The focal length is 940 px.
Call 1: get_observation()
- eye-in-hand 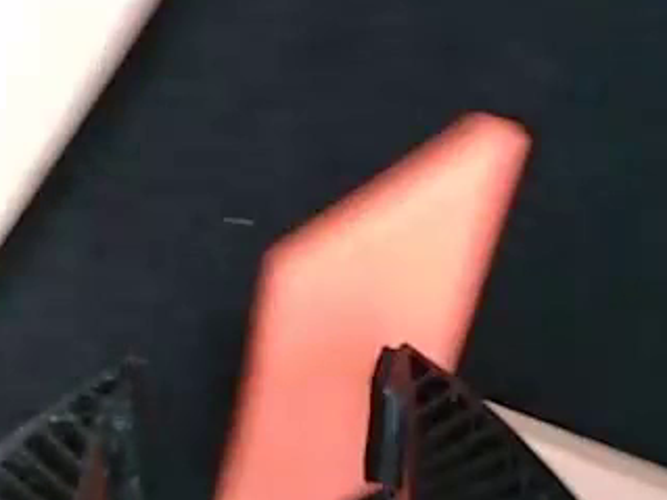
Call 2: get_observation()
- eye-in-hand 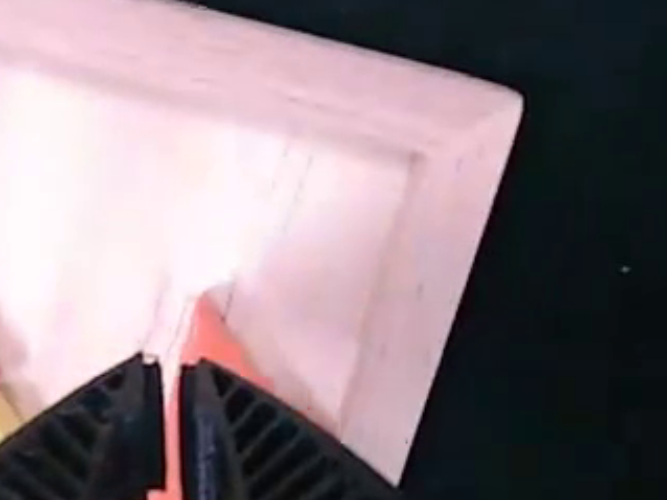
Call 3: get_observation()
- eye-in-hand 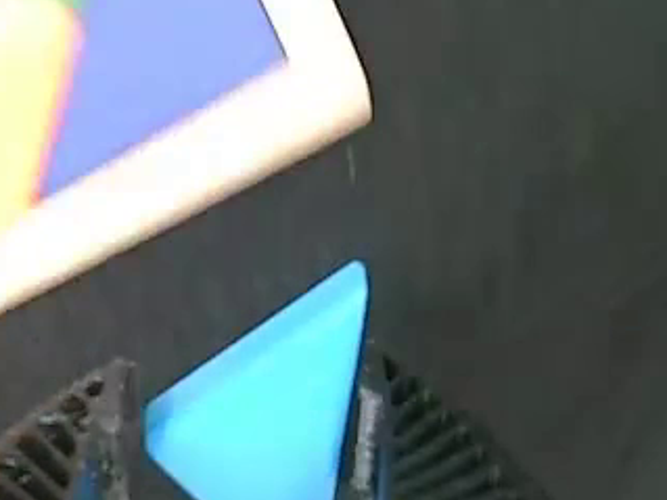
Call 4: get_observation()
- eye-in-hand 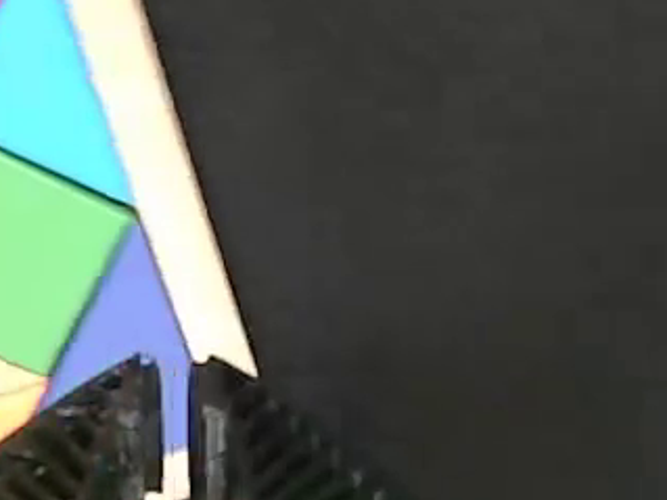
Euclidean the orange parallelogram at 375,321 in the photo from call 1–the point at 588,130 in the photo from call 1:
3.9 centimetres
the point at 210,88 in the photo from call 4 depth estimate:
17.3 centimetres
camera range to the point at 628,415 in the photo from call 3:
20.5 centimetres
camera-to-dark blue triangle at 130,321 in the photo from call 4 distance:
18.3 centimetres
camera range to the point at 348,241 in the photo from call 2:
13.7 centimetres
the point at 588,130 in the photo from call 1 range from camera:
13.2 centimetres
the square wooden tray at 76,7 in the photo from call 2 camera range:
12.6 centimetres
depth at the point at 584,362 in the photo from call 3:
19.8 centimetres
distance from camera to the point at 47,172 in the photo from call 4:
17.1 centimetres
